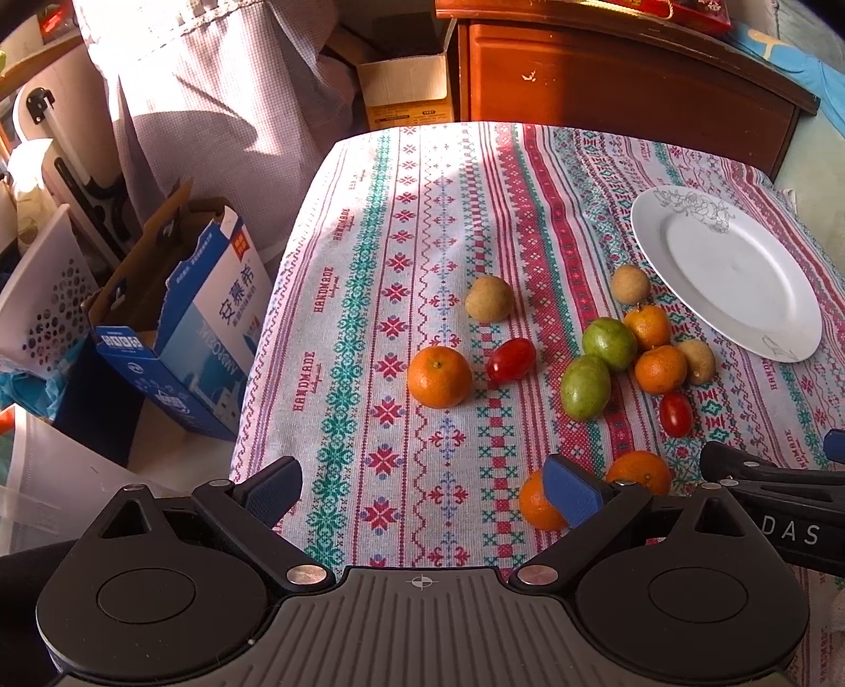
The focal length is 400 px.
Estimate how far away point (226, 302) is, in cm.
47.6
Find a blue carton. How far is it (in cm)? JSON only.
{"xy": [177, 321], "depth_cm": 38.5}
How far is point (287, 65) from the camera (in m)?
0.38
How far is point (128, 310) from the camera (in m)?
0.40
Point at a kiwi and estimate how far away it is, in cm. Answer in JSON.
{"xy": [629, 282], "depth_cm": 22.8}
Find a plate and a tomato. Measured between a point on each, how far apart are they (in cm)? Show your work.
Plate: at (720, 261), depth ≈ 26.0 cm
Tomato: at (508, 363), depth ≈ 20.8 cm
Gap across the image ≈ 22.6 cm
Depth gap = 26.0 − 20.8 = 5.2 cm
Distance = √(gap across the image² + depth gap²) = √(22.6² + 5.2²) = 23.2 cm
